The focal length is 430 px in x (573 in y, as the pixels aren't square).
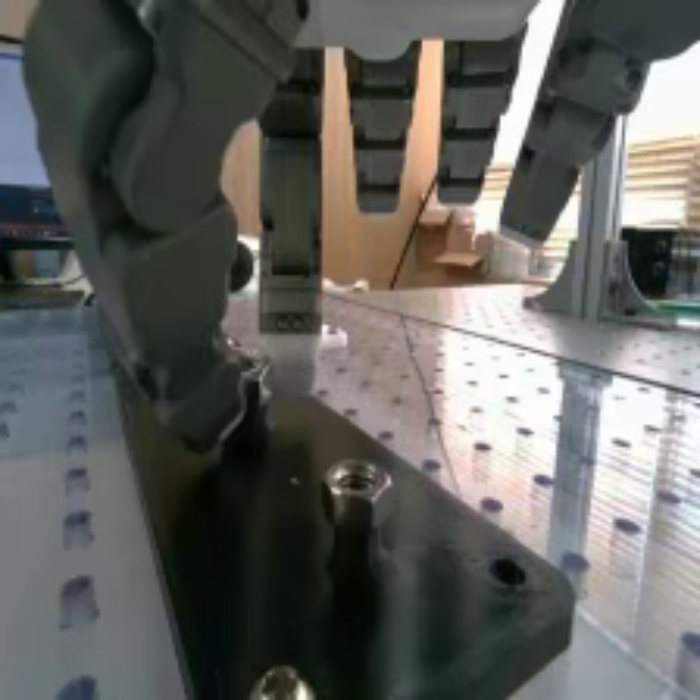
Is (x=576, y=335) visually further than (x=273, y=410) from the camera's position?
Yes

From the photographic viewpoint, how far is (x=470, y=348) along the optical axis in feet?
0.97

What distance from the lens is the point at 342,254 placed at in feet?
10.15

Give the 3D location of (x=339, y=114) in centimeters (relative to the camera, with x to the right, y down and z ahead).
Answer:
(-10.8, -122.9, 296.9)

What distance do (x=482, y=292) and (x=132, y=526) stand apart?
23.10 inches

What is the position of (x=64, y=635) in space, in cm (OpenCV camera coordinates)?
(-5.4, 4.0, 7.9)

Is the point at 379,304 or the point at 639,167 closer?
the point at 379,304

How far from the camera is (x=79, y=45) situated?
0.06 m

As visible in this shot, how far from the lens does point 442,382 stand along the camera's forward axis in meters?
0.22

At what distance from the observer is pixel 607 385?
8.88 inches

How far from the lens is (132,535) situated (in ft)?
0.34

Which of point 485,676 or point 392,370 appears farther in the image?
point 392,370

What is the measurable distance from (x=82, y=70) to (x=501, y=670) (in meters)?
0.10

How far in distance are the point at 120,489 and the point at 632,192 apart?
2.84 m

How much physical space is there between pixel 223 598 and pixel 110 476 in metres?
0.07

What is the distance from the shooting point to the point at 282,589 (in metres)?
0.08

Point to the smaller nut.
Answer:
(282, 685)

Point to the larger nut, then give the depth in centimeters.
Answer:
[354,482], 8.8 centimeters

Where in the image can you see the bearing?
(251,370)

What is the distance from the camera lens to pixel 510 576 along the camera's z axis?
0.292 feet
